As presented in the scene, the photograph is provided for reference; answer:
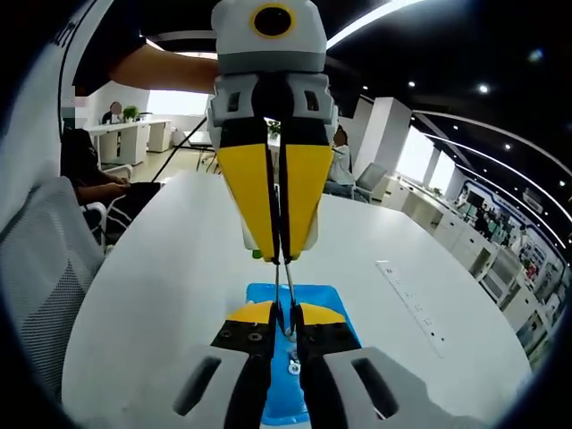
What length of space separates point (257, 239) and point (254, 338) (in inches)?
1.74

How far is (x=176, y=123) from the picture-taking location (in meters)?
3.35

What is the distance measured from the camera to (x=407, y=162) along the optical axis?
13.844 feet

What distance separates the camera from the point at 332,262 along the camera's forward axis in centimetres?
38.7

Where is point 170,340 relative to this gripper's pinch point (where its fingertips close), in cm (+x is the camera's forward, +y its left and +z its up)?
(2.9, 14.1, -8.0)

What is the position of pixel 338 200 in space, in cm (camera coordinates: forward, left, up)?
(78.0, -21.5, 7.5)

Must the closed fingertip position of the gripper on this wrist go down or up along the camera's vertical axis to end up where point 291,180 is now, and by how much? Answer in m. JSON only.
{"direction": "up", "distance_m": 0.077}

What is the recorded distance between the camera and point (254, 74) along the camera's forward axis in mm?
105

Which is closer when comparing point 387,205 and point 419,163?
point 387,205

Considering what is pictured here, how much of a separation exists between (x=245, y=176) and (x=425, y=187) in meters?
6.19

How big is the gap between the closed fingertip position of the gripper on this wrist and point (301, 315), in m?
0.04

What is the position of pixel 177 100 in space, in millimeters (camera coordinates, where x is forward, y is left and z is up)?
(3091, 2470, 2643)

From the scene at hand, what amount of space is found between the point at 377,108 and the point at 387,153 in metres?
1.09

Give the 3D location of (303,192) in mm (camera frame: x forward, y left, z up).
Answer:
(75, -6, 10)

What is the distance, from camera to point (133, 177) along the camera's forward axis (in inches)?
76.71

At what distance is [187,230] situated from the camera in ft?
1.13

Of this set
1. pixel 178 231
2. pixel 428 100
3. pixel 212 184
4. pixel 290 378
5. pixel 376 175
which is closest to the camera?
pixel 290 378

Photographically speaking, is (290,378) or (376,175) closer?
(290,378)

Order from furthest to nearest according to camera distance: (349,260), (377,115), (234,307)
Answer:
(377,115)
(349,260)
(234,307)

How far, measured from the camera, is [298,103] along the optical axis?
93 mm

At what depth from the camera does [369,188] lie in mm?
2032

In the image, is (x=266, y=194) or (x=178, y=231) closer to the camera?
(x=266, y=194)

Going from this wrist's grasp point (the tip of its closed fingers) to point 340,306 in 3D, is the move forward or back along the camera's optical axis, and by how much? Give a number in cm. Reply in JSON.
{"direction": "forward", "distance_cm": 9.4}

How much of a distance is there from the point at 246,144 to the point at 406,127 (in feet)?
15.46

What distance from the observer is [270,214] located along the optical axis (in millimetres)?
70

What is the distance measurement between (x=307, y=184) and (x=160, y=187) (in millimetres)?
1068

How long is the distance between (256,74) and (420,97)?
14.028ft
